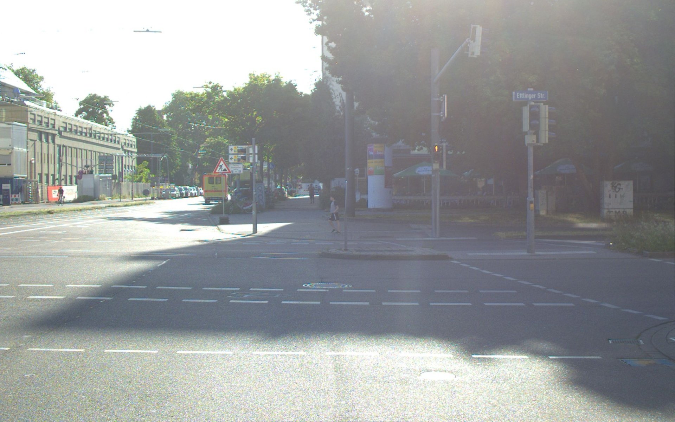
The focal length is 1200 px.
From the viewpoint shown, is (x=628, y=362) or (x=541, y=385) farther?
(x=628, y=362)

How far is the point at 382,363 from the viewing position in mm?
10857

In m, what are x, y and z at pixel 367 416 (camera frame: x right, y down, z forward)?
(0.23, 1.45, 8.38)

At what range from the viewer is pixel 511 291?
18315 mm

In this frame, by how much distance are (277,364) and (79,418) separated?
2.89 metres

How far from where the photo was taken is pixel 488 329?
13.8 metres

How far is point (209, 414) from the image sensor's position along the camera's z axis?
843cm

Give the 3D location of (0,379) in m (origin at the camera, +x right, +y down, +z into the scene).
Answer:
(-2.68, 1.38, 9.66)

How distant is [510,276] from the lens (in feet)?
68.0

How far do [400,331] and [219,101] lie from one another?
6657 centimetres

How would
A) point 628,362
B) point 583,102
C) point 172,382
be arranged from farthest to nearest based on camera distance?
1. point 583,102
2. point 628,362
3. point 172,382

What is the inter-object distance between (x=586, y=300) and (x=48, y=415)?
10.4m

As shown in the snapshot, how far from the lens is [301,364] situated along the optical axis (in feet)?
35.4

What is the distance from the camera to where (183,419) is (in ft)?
27.1

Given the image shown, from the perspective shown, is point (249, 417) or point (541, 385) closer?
point (249, 417)

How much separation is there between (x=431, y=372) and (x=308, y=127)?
65634 millimetres

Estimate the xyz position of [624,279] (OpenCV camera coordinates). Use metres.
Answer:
(4.86, 1.20, 20.25)

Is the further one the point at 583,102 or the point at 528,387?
the point at 583,102

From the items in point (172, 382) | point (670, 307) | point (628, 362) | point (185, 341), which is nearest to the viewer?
point (172, 382)

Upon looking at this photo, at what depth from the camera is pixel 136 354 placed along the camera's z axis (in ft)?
37.1

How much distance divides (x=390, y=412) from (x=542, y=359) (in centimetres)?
326

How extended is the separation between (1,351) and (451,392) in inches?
175

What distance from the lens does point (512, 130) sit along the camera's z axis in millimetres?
44659
